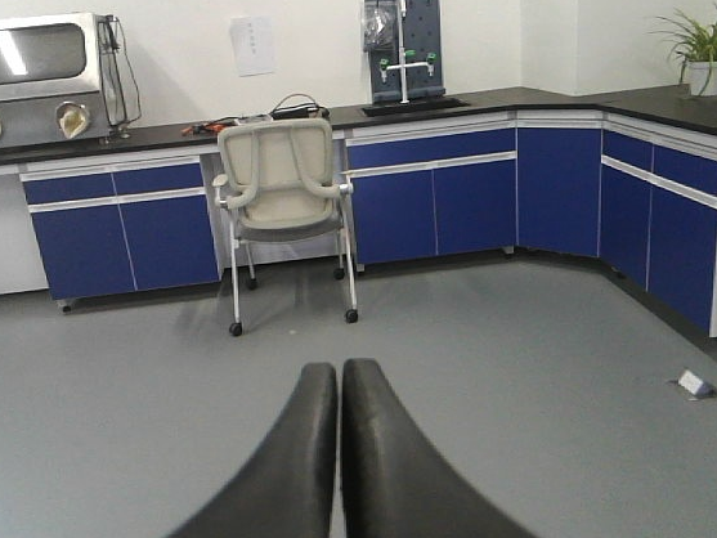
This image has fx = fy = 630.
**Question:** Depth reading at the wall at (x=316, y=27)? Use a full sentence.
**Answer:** The camera sees the wall at (x=316, y=27) at a depth of 3.25 meters.

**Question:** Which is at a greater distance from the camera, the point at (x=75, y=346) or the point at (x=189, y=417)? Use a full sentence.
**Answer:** Between the point at (x=189, y=417) and the point at (x=75, y=346), the one that lies farther from the camera is the point at (x=75, y=346).

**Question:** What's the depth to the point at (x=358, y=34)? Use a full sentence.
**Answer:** From the lens, the point at (x=358, y=34) is about 3.29 meters away.

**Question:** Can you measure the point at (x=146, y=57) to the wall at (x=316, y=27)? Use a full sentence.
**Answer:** The straight-line distance between the point at (x=146, y=57) and the wall at (x=316, y=27) is 0.89 meters.

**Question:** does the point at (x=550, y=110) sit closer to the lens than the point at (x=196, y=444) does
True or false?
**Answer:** False

